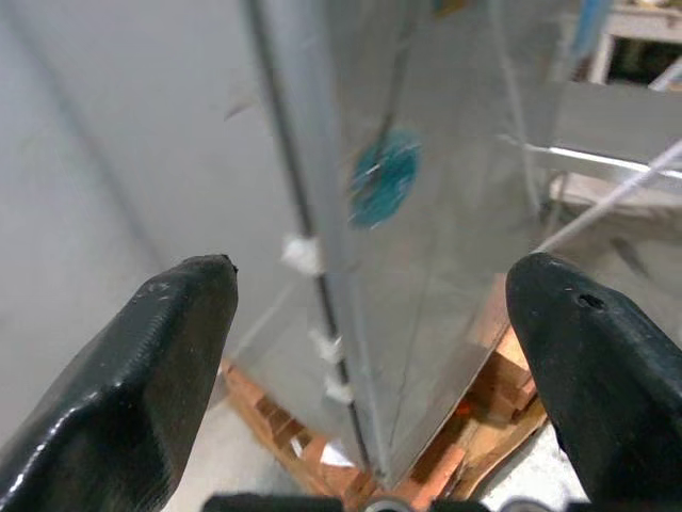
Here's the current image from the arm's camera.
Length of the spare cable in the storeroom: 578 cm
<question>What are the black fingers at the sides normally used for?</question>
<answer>gripping and holding objects</answer>
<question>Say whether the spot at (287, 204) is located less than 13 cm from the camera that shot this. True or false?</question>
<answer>False</answer>
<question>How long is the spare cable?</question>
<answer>578 cm</answer>
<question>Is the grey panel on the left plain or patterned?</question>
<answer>mostly plain</answer>
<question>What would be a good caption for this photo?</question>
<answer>Black gripper fingers in front of the corner of a large grey metallic object resting on wood.</answer>
